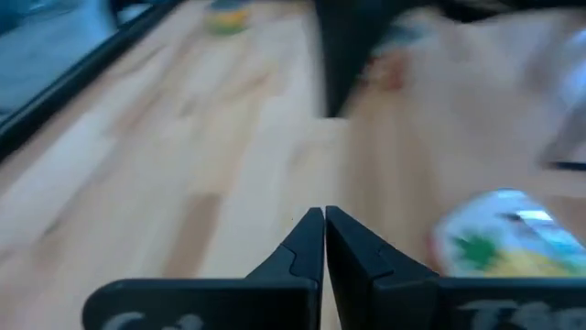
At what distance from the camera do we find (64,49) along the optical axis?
2.33 m

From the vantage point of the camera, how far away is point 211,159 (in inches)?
10.87

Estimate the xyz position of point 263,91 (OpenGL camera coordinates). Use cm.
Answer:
(-3.9, 9.1, -35.3)

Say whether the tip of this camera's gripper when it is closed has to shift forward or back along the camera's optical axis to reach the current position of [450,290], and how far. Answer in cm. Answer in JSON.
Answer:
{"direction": "back", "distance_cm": 7.4}

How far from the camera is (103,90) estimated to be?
0.36m

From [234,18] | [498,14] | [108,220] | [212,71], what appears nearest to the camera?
[498,14]

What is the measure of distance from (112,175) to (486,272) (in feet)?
0.95

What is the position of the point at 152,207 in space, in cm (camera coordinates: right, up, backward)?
(-11.7, -3.2, -24.0)

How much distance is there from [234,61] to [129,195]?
0.766ft

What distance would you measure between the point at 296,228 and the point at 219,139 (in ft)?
0.75

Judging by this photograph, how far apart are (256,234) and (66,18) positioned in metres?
3.59

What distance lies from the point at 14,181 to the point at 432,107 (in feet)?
1.36

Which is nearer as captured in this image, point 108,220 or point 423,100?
point 108,220

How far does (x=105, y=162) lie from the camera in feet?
0.91

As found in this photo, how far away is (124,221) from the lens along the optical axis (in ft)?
0.76

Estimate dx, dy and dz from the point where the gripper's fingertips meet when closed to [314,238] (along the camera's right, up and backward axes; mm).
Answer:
(-5, 1, 32)

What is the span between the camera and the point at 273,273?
60 millimetres

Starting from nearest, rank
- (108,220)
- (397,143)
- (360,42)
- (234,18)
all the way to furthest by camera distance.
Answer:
(360,42), (108,220), (397,143), (234,18)

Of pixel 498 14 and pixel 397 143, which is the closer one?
pixel 498 14

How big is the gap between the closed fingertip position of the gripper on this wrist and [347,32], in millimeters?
88

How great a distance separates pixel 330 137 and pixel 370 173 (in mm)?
57

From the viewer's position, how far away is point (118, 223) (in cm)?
23.0

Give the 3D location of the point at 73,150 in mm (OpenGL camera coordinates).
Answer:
(-218, 17, -288)

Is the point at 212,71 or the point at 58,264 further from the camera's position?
the point at 212,71

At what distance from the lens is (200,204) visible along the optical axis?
24.2 cm

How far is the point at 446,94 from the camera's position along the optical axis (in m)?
0.34

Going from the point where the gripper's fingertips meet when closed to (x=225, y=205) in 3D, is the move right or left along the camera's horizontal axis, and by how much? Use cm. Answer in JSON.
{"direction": "left", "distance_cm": 6.7}
